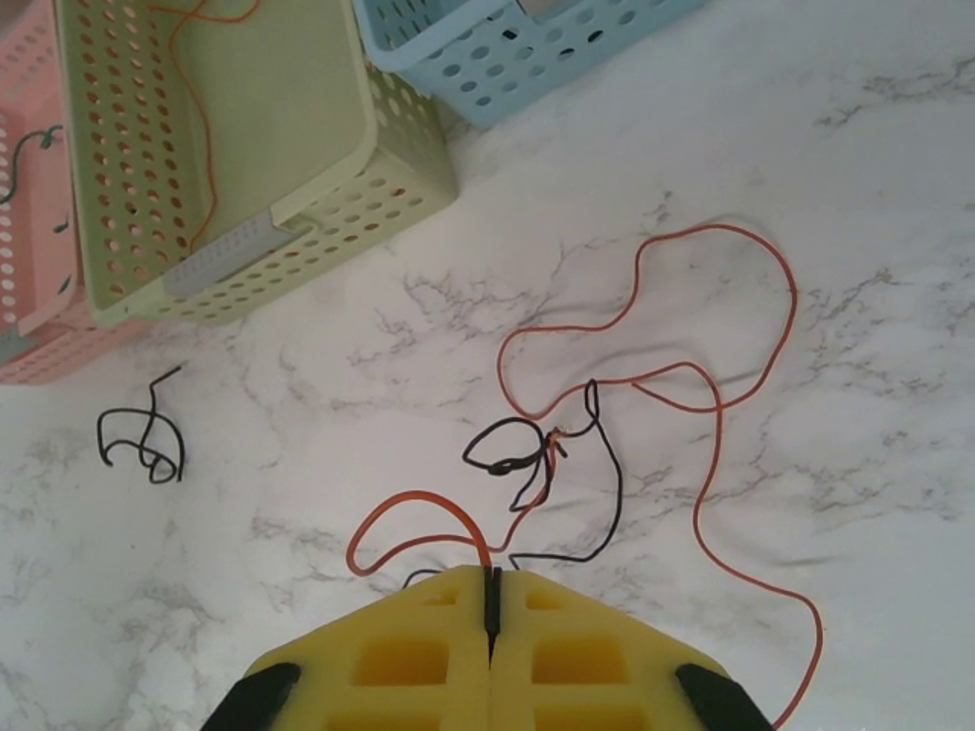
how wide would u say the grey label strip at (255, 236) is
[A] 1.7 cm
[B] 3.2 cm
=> A
